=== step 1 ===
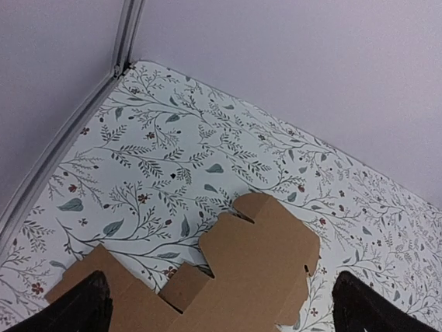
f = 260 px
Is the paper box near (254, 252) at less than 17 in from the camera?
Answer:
Yep.
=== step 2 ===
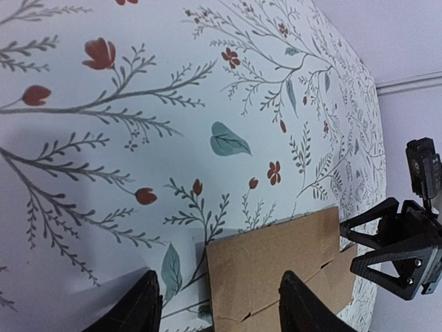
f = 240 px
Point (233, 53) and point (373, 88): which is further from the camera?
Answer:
My answer is point (373, 88).
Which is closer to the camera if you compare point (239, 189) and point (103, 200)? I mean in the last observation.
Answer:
Point (103, 200), I think.
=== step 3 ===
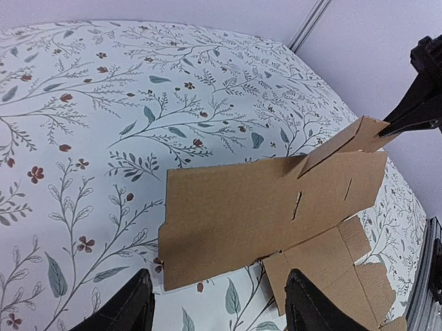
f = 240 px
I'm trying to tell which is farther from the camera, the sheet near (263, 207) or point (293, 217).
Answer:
I'd go with point (293, 217).
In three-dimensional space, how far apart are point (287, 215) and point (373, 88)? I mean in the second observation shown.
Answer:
Straight line: 19.5 in.
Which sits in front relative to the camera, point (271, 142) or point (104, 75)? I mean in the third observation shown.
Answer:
That's point (104, 75).
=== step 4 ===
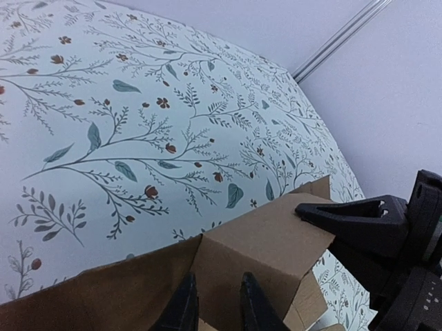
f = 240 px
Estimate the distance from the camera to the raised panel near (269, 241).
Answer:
That's 4.6 in.
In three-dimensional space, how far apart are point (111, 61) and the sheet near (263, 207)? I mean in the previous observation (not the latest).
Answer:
I get 11.3 in.
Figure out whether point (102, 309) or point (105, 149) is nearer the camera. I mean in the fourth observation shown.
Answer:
Point (102, 309) is in front.
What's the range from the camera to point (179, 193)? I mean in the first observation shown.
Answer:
Roughly 14.9 in from the viewpoint.
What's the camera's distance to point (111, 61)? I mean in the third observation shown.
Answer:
It's roughly 11.6 in from the lens.
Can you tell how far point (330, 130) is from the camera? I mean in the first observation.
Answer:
The camera is 23.3 in from point (330, 130).
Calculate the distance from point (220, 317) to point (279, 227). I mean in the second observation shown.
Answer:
Just about 2.9 in.
